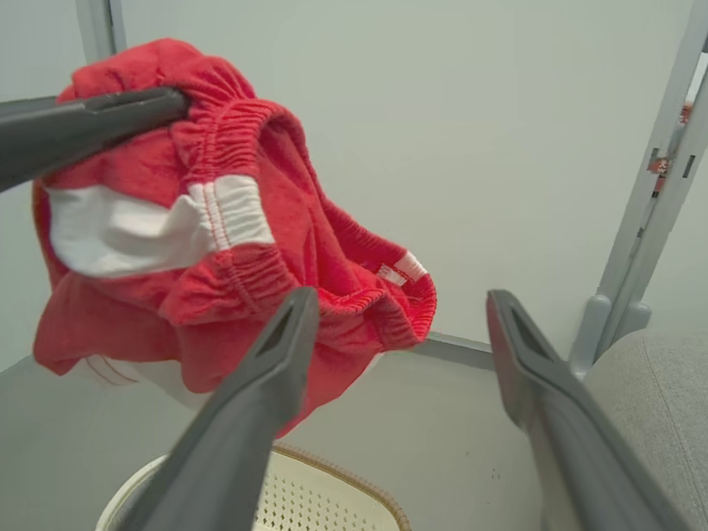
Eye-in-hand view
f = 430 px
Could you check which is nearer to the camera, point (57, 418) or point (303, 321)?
Point (303, 321).

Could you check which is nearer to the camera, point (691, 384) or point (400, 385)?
Point (691, 384).

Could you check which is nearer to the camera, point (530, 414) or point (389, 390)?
Point (530, 414).

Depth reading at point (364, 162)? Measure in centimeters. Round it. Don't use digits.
Seventy-seven centimetres.

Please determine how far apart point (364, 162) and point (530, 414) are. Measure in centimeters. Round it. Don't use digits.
Seventy-three centimetres.

